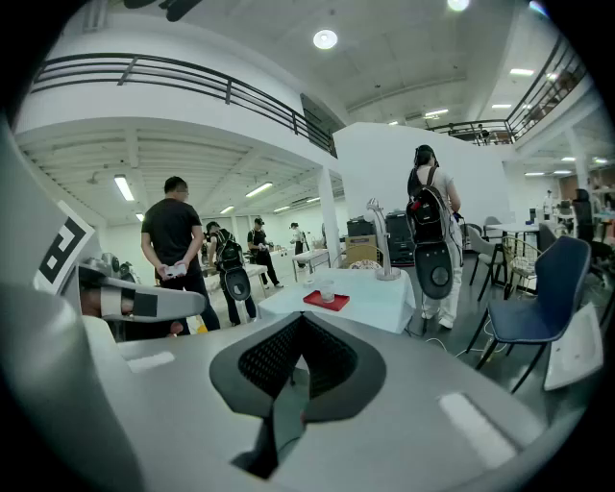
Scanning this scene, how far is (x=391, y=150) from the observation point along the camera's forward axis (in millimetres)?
2670

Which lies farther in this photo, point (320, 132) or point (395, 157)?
point (320, 132)

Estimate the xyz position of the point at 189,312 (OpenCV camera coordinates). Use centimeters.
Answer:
(-11.8, 7.2, 11.6)

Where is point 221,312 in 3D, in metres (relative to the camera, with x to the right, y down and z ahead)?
(-1.469, 1.233, 2.187)

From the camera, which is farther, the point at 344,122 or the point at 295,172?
the point at 344,122

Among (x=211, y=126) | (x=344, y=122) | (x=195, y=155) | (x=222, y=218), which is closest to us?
(x=211, y=126)

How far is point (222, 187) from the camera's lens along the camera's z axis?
3.242m

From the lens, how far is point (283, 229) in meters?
6.069

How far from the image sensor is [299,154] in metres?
2.415

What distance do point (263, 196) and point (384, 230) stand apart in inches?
187.83

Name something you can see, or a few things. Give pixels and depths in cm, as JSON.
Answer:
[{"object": "tray", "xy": [339, 302], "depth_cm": 59.3}]

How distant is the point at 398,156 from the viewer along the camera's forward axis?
2.610 m

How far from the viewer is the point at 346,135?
3238 mm

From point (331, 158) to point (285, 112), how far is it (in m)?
1.529

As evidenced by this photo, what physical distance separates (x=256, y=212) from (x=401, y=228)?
522.2 centimetres

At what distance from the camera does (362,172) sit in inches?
125.18

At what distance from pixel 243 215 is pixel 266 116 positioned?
4.362 metres

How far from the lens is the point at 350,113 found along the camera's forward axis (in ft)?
15.033
